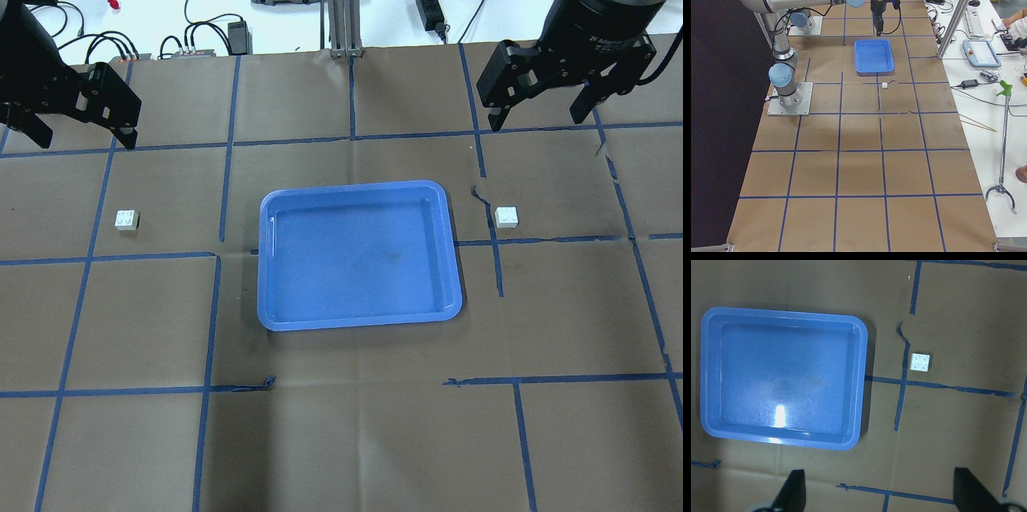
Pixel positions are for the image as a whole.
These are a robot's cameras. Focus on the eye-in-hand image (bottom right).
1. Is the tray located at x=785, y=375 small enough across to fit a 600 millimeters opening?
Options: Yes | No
Yes
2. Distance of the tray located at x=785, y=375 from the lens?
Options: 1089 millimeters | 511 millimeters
511 millimeters
